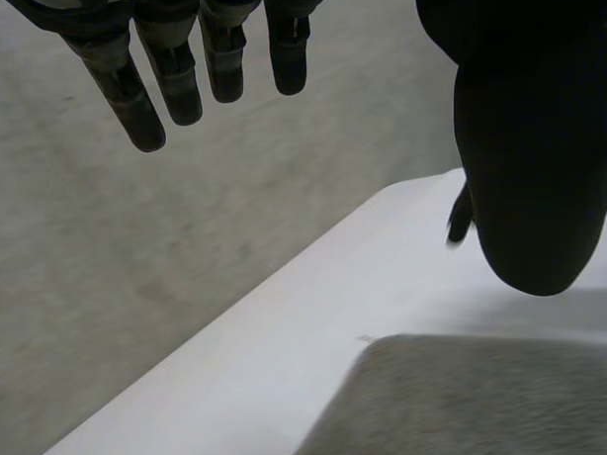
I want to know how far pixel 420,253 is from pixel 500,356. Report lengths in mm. It comes to 244 mm.
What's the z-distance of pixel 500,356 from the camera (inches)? It's 12.7 in away.
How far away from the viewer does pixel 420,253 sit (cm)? Around 55.7 cm.
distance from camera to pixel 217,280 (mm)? Roughly 706 mm from the viewpoint.
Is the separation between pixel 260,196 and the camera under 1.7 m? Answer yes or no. yes
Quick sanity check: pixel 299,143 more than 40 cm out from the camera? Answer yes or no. yes
